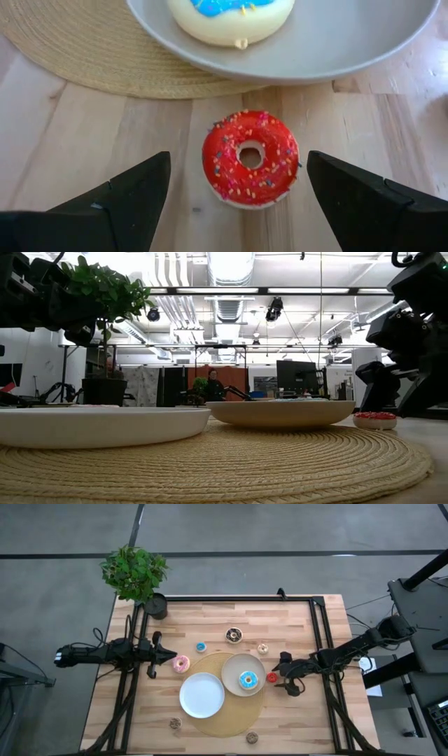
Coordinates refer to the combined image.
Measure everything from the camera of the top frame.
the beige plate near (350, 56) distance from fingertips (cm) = 9
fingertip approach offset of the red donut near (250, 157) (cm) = 1
